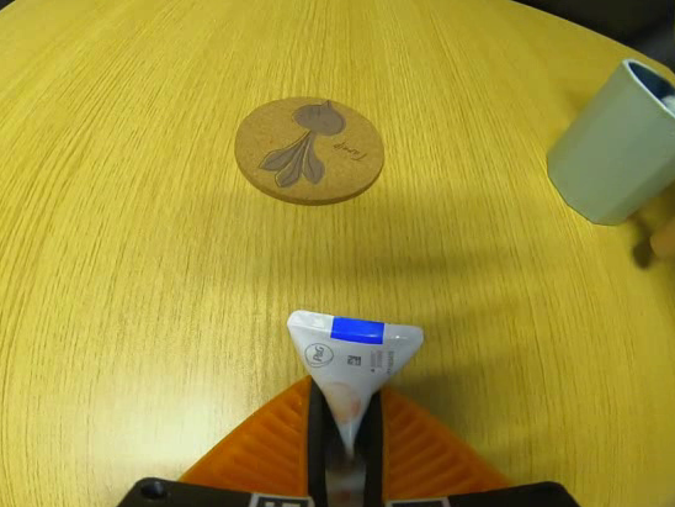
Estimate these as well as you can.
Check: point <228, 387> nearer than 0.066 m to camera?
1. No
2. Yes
1.
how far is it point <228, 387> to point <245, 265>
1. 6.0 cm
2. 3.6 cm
1.
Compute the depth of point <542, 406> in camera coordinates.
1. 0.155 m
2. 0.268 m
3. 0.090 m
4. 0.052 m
1.
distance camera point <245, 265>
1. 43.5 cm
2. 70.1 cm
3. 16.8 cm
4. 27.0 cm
3.
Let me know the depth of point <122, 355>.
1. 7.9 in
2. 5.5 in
2.
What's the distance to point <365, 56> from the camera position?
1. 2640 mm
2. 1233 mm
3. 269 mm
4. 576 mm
3.
